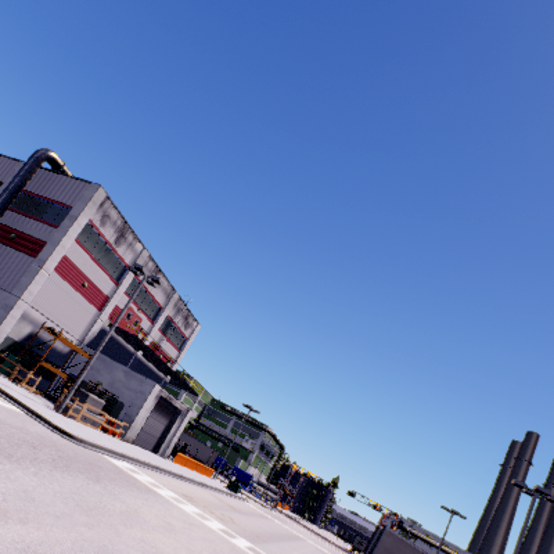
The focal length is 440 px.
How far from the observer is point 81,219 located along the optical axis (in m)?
30.9

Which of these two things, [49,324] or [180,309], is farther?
[180,309]

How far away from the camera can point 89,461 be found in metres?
15.7

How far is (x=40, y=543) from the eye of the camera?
6159 millimetres

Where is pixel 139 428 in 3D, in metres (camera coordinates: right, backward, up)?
(-10.64, -31.84, -11.74)

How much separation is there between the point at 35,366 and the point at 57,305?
16.5ft

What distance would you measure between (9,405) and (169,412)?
1960 cm

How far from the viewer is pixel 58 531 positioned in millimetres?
7100

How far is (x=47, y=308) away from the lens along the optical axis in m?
30.4

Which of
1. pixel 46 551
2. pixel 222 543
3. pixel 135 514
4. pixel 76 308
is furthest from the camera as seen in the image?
pixel 76 308

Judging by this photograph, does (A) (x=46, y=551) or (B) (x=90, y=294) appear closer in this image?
(A) (x=46, y=551)

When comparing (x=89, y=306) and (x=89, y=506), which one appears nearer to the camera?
(x=89, y=506)

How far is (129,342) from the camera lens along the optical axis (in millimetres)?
40567

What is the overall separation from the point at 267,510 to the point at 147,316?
35.8m

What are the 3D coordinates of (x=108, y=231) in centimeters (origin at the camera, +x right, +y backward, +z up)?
(-1341, -3415, 346)

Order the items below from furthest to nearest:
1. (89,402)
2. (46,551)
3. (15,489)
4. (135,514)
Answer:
(89,402)
(135,514)
(15,489)
(46,551)

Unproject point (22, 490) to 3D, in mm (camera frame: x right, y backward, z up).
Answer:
(-5241, -8029, -4421)

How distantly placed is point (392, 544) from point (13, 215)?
125 feet

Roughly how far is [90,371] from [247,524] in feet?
55.2

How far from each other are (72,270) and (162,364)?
14079mm

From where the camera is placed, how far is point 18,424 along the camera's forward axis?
48.2 feet

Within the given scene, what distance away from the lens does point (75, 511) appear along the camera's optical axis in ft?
28.7

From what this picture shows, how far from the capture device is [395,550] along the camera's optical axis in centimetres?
3259
